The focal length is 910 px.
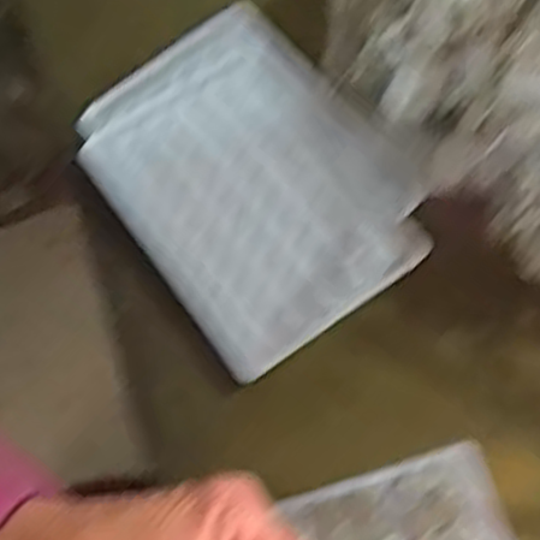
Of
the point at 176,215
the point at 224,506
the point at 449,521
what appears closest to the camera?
the point at 224,506

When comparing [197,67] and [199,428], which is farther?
[197,67]

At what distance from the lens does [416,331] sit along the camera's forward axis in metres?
0.39

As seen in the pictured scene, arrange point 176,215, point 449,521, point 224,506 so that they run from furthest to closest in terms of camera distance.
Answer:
point 176,215 → point 449,521 → point 224,506

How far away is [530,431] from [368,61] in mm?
173

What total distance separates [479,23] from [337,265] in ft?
0.37

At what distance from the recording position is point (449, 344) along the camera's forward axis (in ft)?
1.27

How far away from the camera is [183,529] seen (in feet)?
0.90

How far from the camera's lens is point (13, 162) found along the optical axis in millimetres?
1069

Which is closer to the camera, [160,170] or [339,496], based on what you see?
[339,496]

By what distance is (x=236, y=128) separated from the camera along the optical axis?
41.0 centimetres

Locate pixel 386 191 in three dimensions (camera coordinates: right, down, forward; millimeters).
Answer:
(51, -34, 399)

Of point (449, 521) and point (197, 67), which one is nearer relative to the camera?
point (449, 521)

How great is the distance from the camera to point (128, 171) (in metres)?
0.40

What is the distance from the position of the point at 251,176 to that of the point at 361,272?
0.212 feet

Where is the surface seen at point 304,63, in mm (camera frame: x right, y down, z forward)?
(16, -93, 420)

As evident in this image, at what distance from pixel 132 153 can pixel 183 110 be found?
3.1cm

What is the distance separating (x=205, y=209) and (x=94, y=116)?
66 millimetres

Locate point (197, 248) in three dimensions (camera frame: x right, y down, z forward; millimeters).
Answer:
(-31, -9, 389)

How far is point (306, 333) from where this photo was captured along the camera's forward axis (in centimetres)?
37.6

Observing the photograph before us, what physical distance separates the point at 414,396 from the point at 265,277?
8.2cm

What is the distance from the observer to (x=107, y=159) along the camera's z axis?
1.309 feet

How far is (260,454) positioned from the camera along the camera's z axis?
1.262 ft
